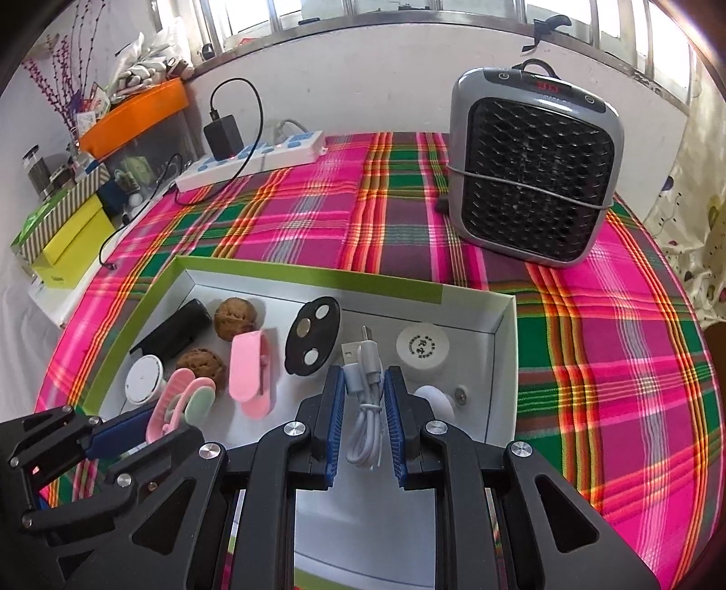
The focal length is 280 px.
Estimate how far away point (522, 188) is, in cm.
14.0
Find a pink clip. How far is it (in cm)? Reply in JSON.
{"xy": [250, 353], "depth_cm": 13.9}
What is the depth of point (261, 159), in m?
0.334
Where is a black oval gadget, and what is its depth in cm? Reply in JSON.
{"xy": [313, 330], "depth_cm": 14.3}
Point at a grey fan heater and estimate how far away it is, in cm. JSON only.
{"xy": [535, 146], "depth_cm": 11.7}
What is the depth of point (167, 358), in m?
0.152
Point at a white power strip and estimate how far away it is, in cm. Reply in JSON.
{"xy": [303, 148], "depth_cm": 32.0}
